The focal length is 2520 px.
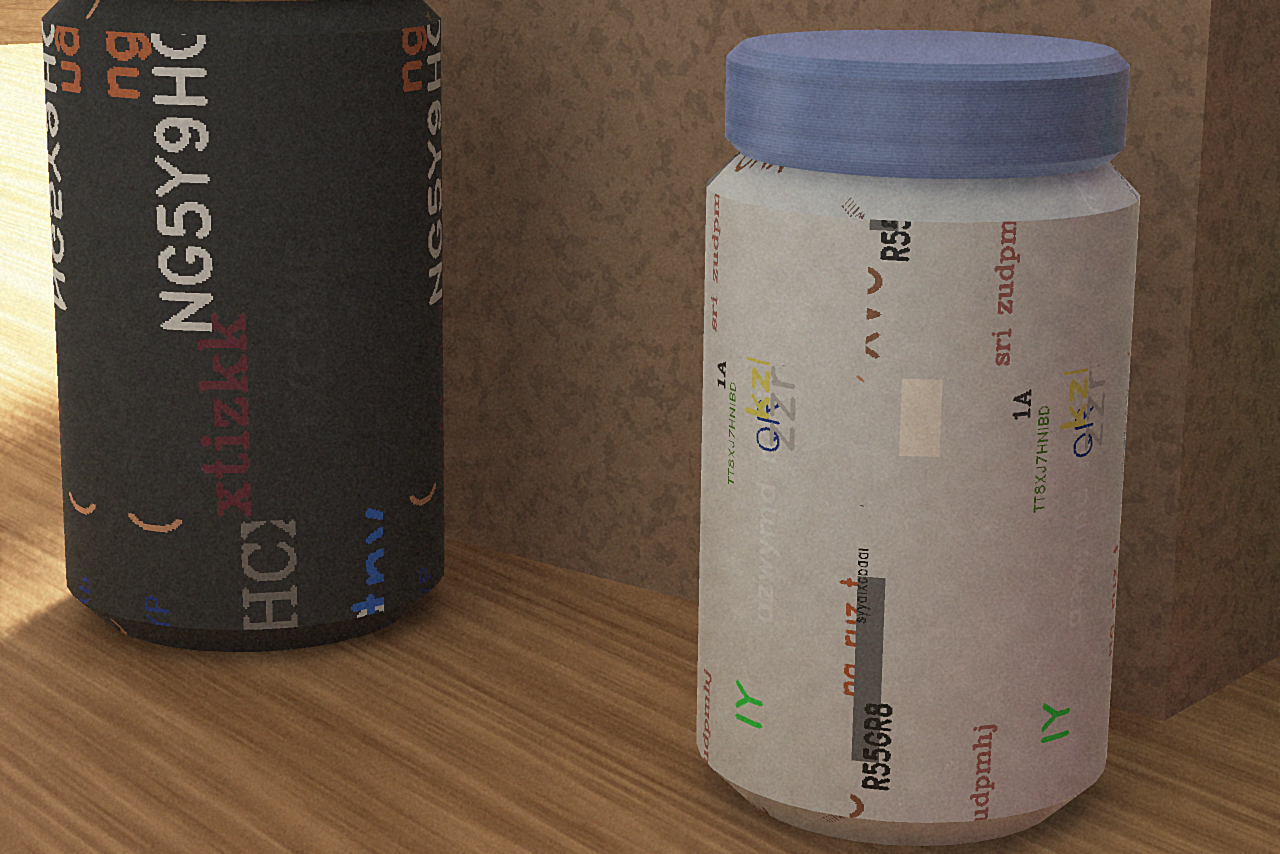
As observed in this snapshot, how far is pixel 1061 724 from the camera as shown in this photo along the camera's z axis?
350mm

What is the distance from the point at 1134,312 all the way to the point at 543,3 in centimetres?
13.0

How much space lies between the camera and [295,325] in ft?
1.356

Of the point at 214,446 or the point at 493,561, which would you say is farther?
the point at 493,561

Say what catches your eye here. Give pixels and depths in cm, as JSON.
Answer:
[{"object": "jar", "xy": [914, 429], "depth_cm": 33.3}]

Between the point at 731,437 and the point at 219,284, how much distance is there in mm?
104

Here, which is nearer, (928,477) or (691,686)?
(928,477)

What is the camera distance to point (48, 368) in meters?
0.645

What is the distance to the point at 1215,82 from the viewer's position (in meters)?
0.382

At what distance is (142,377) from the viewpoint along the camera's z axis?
41.6 cm

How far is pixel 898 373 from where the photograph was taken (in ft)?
1.087

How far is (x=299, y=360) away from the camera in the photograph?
0.415m

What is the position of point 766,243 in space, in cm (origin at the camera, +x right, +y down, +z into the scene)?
(1.7, -2.5, 33.7)

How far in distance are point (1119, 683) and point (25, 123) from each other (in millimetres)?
832

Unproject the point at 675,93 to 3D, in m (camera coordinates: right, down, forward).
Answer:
(0.006, -0.059, 0.443)

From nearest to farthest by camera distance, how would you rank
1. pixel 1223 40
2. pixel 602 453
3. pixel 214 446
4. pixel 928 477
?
pixel 928 477 → pixel 1223 40 → pixel 214 446 → pixel 602 453

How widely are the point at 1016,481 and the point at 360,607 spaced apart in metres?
0.138

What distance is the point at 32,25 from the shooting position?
334.7cm
